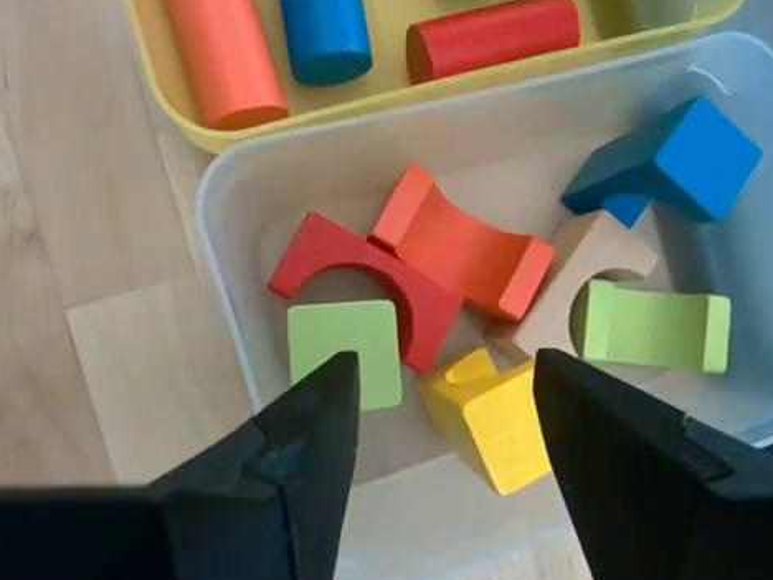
fingertip-to-yellow bin seen at (x=615, y=20) lateral offset: Right by 8 cm.
jaw alignment to the yellow block seen at (x=479, y=400): Right by 1 cm / down by 3 cm.
fingertip-to-big blue block seen at (x=681, y=162) displacement: Right by 8 cm / up by 4 cm / forward by 8 cm.
the yellow block seen at (x=479, y=400) approach-axis distance ahead of gripper: 4 cm.
